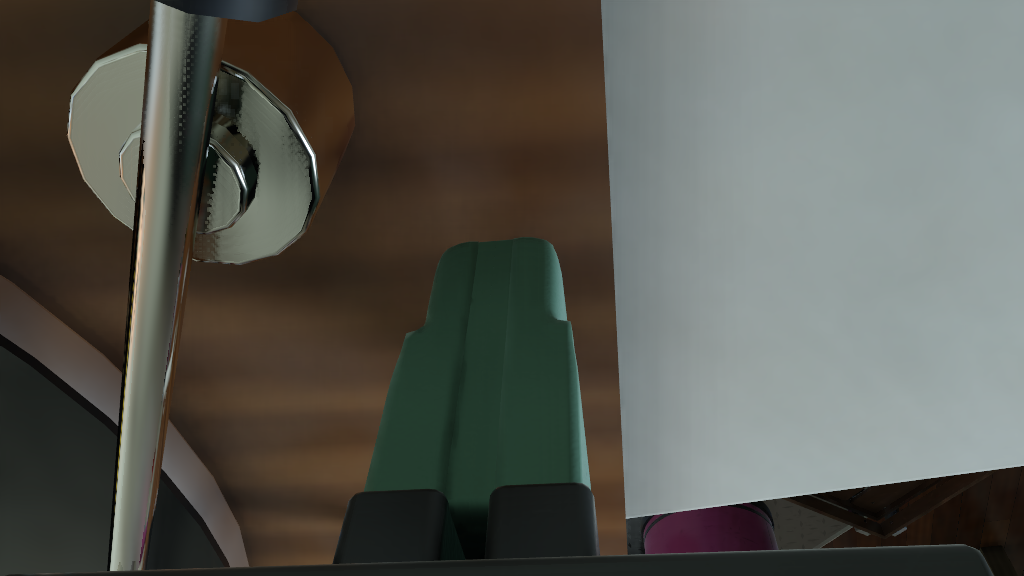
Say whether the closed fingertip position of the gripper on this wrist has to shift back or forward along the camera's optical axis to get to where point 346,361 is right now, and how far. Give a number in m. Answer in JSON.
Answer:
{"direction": "forward", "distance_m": 0.030}

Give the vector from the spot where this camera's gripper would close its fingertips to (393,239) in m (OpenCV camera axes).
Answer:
(-0.023, -0.016, 0.007)

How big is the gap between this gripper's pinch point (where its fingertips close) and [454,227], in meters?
0.022

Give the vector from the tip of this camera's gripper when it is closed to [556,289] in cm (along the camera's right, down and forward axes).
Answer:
(0.7, -0.6, -2.3)

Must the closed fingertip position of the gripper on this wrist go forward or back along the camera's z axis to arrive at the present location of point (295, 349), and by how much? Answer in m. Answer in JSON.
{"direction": "forward", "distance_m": 0.028}

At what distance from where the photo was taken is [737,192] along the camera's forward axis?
0.197 metres

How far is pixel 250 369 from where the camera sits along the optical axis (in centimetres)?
16.4

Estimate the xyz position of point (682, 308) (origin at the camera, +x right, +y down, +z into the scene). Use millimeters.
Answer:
(54, 7, 225)

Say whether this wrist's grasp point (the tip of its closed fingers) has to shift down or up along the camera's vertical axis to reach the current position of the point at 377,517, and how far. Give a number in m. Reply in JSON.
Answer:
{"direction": "down", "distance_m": 0.019}

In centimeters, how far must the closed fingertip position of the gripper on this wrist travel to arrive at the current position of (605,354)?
3.3

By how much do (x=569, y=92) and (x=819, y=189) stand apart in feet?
0.356

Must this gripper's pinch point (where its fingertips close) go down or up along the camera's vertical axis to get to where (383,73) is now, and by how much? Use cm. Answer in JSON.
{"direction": "up", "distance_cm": 4.2}

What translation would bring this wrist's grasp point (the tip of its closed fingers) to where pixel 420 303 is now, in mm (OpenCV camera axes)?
(-19, -3, 18)

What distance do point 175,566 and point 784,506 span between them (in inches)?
49.56

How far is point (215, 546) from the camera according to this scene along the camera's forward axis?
182 millimetres

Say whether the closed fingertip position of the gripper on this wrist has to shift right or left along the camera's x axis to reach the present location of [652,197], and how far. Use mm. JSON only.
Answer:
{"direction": "right", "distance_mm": 40}

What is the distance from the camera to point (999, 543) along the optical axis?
1736 mm

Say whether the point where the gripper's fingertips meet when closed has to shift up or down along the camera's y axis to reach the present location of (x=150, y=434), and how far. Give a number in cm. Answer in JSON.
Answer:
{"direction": "down", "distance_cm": 1.9}

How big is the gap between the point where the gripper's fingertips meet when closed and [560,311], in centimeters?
2.5

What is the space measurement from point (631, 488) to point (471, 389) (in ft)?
0.694
